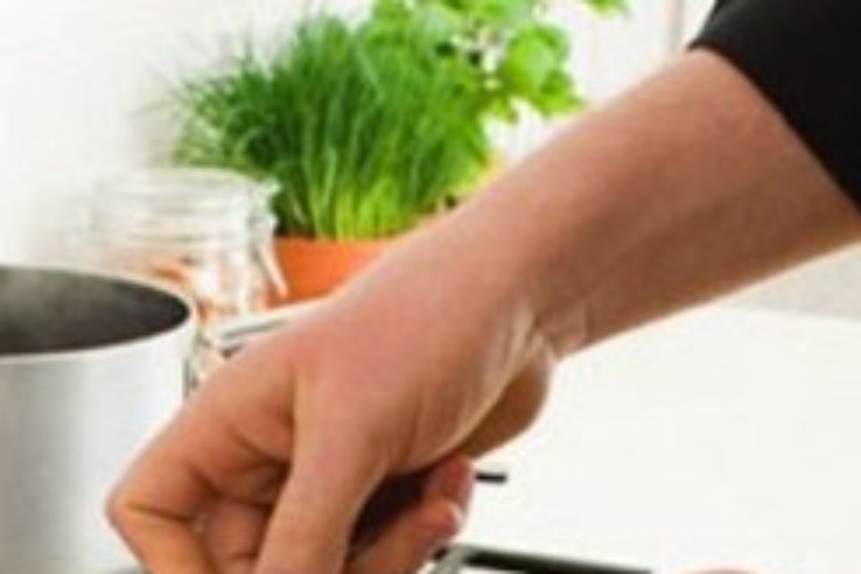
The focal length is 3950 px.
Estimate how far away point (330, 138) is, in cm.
194.9
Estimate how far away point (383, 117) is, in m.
1.960
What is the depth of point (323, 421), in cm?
124.5
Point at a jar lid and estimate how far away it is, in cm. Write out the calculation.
Location: (183, 208)
Edges: (92, 204), (271, 211)
Span in pixels = sqrt((271 - 92)^2 + (211 - 204)^2) = 179 px
Actual span: about 8.2 cm
Distance from the camera = focal length * actual span / span in pixels = 3950 * 8.2 / 179 = 180.9 cm
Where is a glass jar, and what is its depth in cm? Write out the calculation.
Location: (190, 239)
Edges: (92, 197), (278, 274)
Span in pixels = sqrt((278 - 92)^2 + (274 - 197)^2) = 201 px
Actual span: about 9.2 cm
Distance from the camera = focal length * actual span / span in pixels = 3950 * 9.2 / 201 = 180.8 cm
